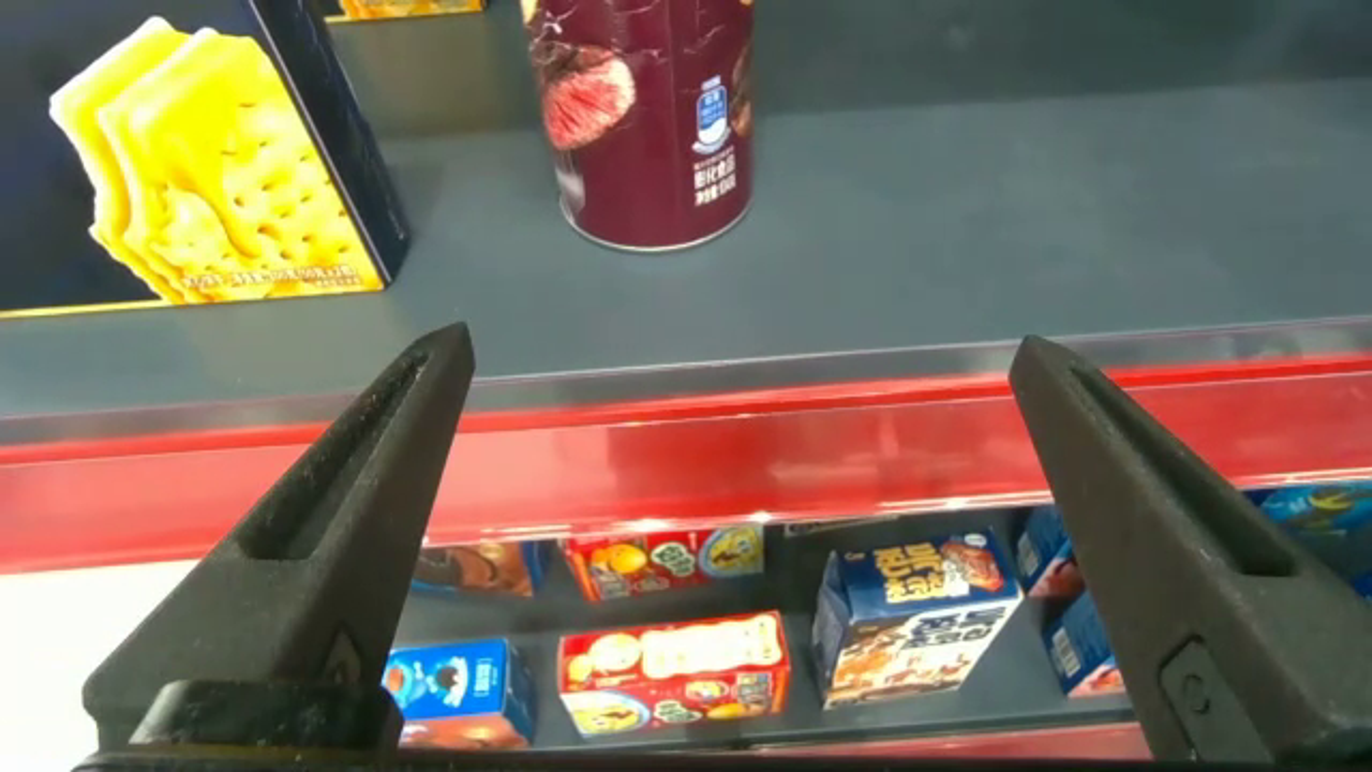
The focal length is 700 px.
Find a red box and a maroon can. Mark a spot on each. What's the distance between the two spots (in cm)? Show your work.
Red box: at (674, 674), depth ≈ 45.2 cm
Maroon can: at (639, 61), depth ≈ 18.6 cm
Gap across the image ≈ 26.9 cm
Depth gap = 45.2 - 18.6 = 26.6 cm
Straight-line distance = sqrt(gap across the image^2 + depth gap^2) = sqrt(26.9^2 + 26.6^2) = 37.8 cm
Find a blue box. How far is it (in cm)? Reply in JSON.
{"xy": [459, 685], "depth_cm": 44.5}
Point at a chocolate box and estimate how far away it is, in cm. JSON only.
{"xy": [194, 170], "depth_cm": 19.3}
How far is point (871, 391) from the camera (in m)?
0.202
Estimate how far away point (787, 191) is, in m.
0.245
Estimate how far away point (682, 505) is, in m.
0.216
